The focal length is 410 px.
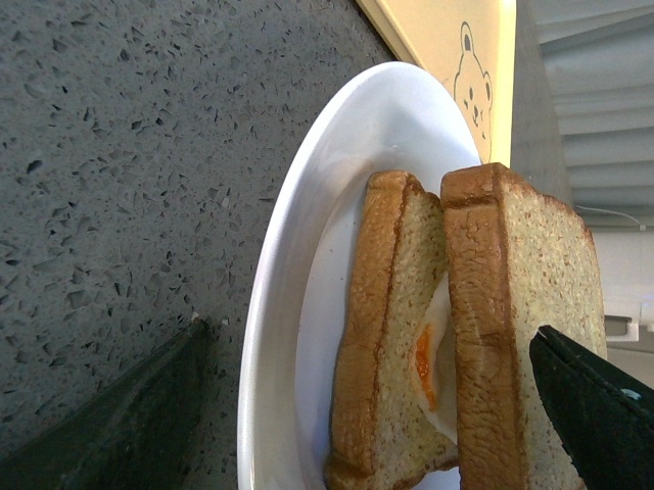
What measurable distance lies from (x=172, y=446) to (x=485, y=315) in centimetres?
9.3

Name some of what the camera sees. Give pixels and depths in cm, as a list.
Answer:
- egg (429, 358): 15.3 cm

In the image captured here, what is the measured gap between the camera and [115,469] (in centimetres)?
6.6

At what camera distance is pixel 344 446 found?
0.464 feet

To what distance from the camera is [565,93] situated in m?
0.75

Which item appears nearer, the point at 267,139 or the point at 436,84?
the point at 267,139

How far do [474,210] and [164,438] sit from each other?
10.7 cm

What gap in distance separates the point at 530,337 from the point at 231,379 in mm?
96

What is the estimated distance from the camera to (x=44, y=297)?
77 millimetres

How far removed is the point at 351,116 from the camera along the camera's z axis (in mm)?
108

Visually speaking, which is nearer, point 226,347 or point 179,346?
point 179,346

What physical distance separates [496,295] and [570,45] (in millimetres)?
703

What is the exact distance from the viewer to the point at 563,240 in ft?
0.56

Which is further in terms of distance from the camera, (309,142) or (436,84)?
(436,84)

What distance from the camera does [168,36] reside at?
9.8 cm

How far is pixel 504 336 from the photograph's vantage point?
12.1 cm

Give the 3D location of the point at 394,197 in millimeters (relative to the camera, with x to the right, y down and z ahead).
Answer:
(24, -19, 145)

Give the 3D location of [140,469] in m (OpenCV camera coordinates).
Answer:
(-0.034, 0.040, 0.073)
